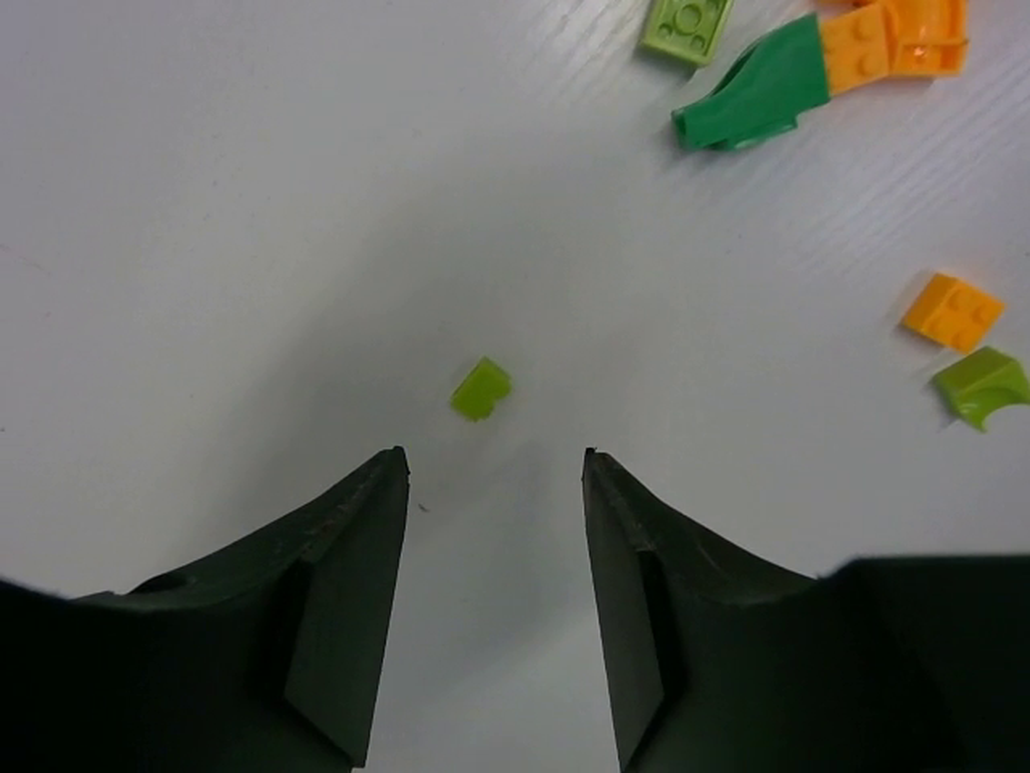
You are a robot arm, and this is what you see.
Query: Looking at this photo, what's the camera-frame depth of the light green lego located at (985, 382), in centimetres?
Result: 16.8 cm.
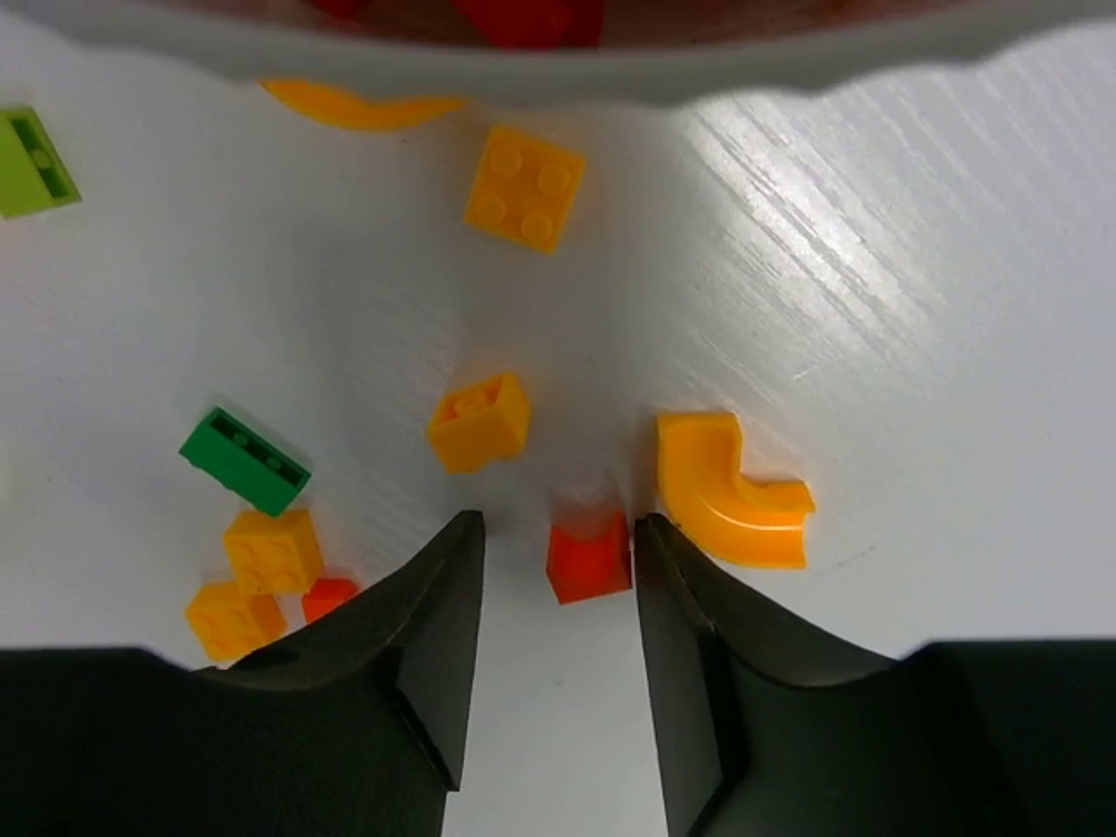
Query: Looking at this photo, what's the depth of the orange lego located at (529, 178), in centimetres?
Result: 11.1 cm.
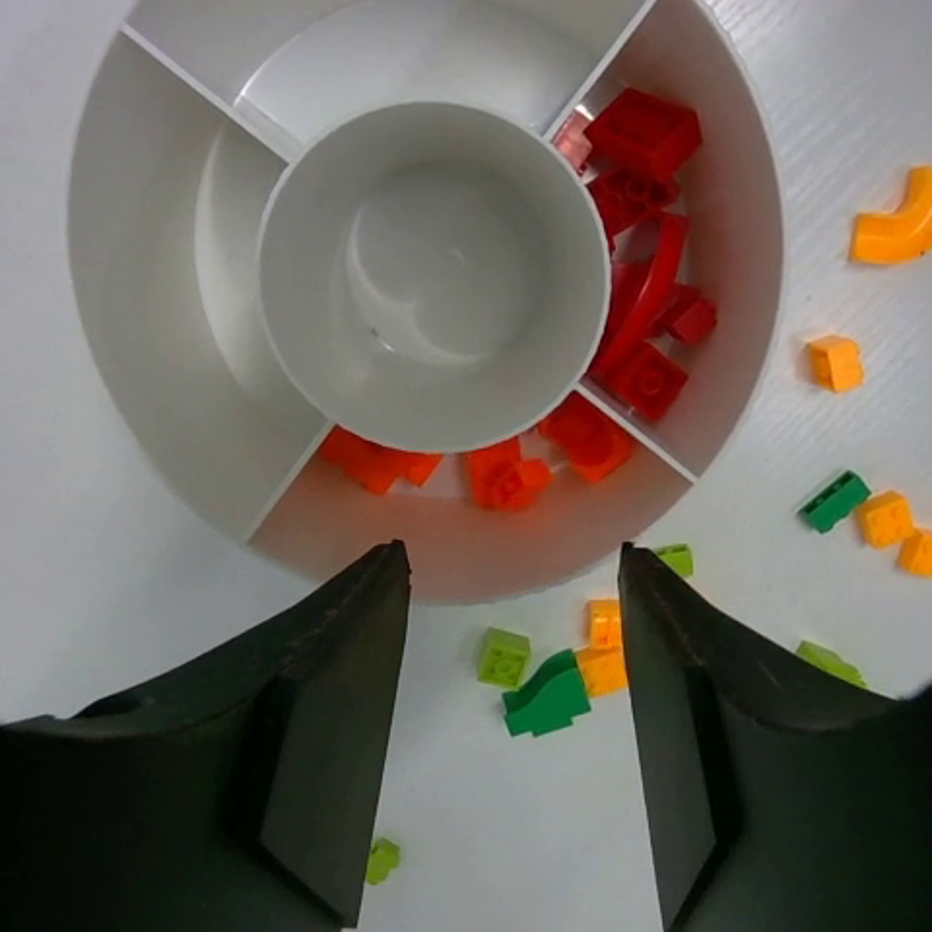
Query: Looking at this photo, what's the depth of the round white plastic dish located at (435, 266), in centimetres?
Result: 22.2 cm.
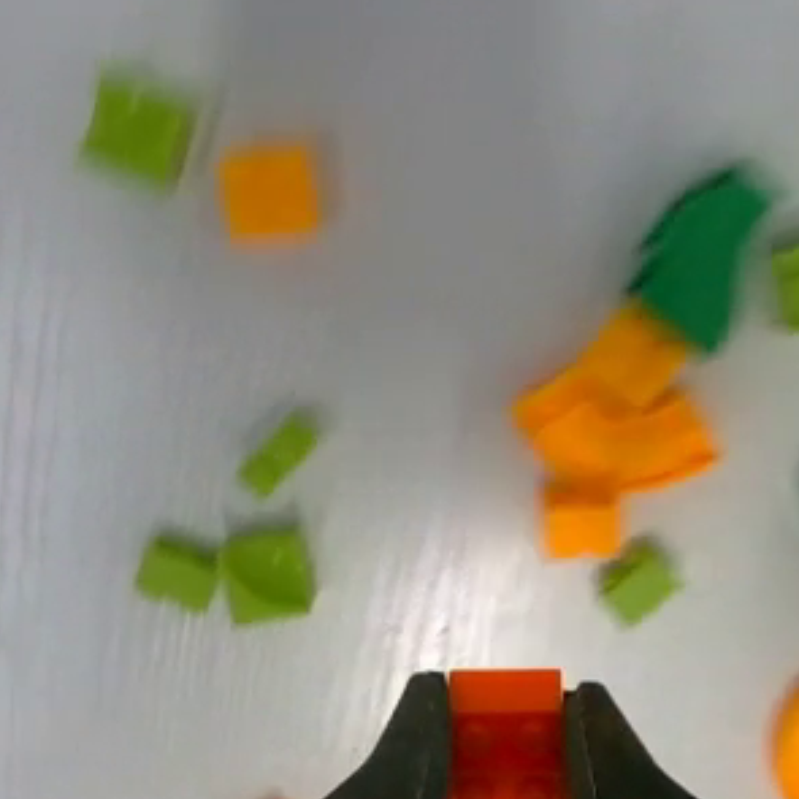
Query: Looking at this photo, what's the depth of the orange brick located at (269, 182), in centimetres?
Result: 19.2 cm.
